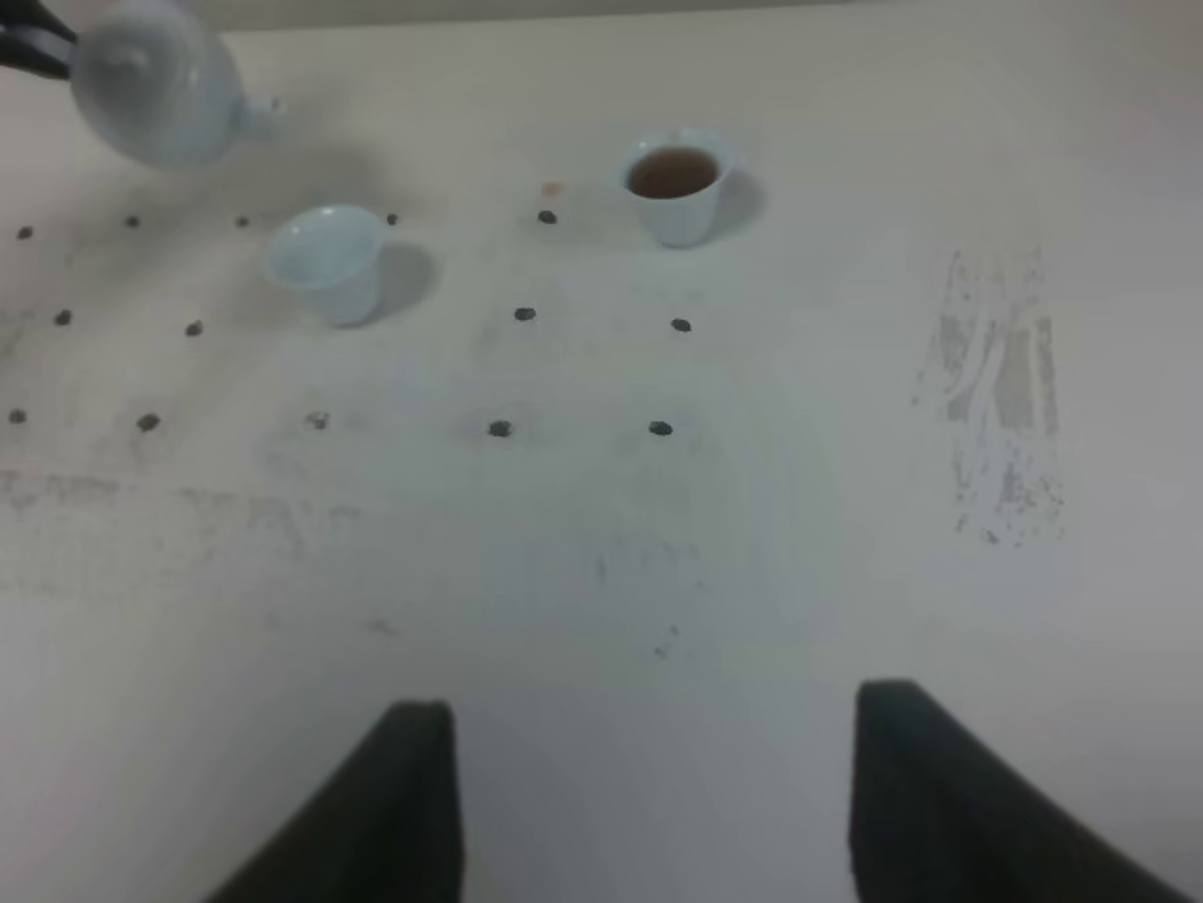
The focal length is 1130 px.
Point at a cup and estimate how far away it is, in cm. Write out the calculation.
Pixel: (673, 174)
Edge pixels: (653, 235), (691, 129)
Size in the image = √((691 − 653)² + (235 − 129)²) = 113 px
True size ≈ 5.3 cm
Depth = focal length × true size / size in the image = 1130 × 5.3 / 113 = 53.0 cm
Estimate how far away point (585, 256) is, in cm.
57.0
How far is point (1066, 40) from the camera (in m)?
0.628
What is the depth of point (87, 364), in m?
0.570
